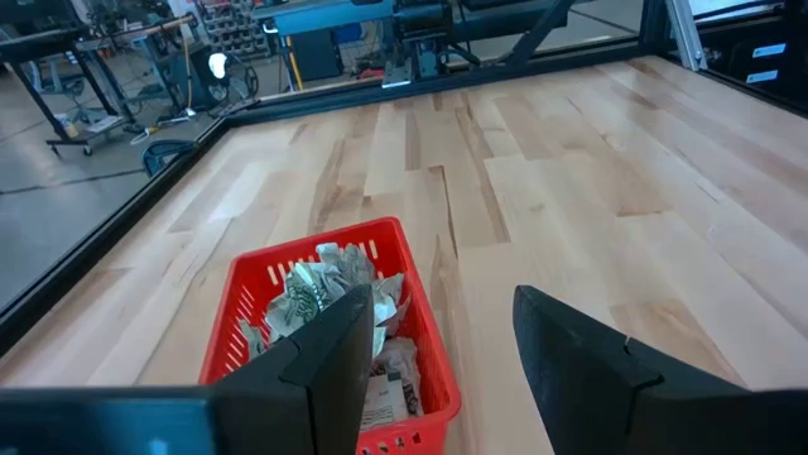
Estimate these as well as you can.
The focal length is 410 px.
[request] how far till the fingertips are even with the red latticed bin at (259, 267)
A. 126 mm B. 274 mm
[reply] A
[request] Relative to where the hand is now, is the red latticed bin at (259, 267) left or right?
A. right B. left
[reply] B
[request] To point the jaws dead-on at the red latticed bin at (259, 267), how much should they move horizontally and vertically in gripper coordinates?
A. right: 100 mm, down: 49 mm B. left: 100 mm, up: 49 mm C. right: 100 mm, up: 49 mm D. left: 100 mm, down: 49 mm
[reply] D
